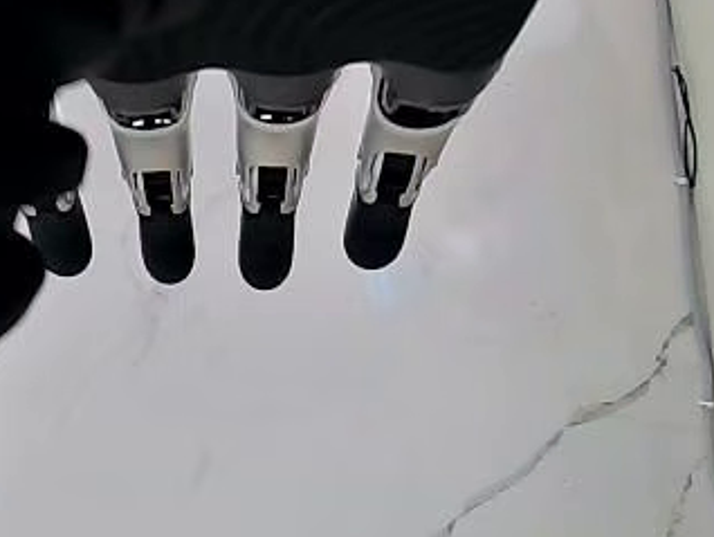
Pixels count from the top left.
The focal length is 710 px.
Give me the range from the camera to the spot at [182, 120]. (in cm) Answer in JSON.
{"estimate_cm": 15.0}
Tell me the distance from the viewpoint to the spot at [367, 19]. (in cm) Answer in JSON.
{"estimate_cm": 8.4}
is the spot at [353, 286] closer than 50cm to the camera
Answer in JSON.
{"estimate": false}
Between the spot at [634, 3] and the spot at [685, 412], how far is it? (in cm) Answer in JSON.
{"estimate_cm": 38.9}
